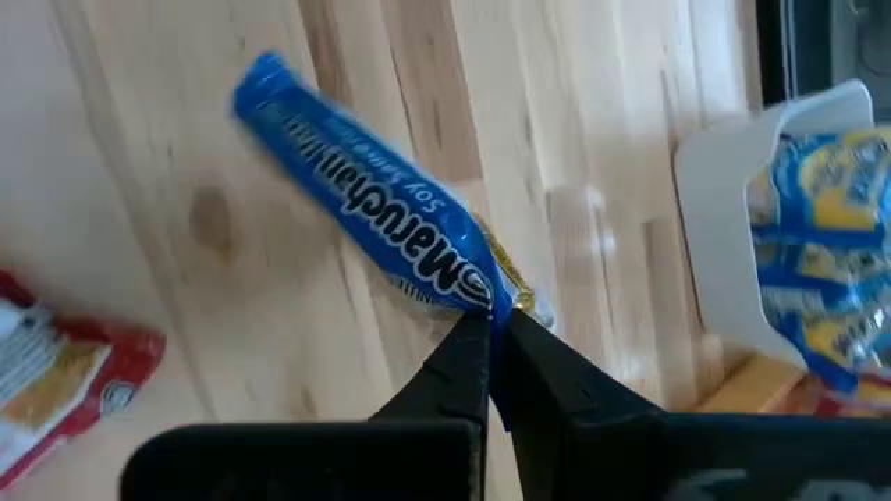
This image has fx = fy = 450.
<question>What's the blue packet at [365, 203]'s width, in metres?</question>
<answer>Something like 0.024 metres.</answer>
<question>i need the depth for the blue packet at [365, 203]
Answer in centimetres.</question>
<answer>It's about 11.2 centimetres away.</answer>
